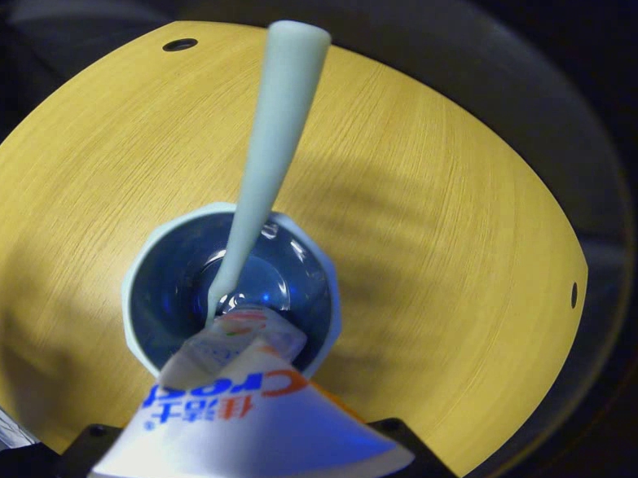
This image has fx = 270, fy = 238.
Estimate the distance between the camera and the point at (x=111, y=265). Use centimetres.
17.2
The point at (x=23, y=245) to the point at (x=91, y=402), how far (centimetres)?
21.0
From the camera, how far is the point at (x=91, y=402) (centimetres)?
12.5
how far away is the point at (x=23, y=245) from the camera in this shot
Use centimetres.
14.0
Compute the depth of the point at (x=399, y=310) in camera coordinates. Use centimetres.
22.9
Which has more distance from the camera: the point at (x=406, y=348) or the point at (x=465, y=266)?
point at (x=465, y=266)
From the camera, how far is the point at (x=339, y=152) (centimetres)?
26.1
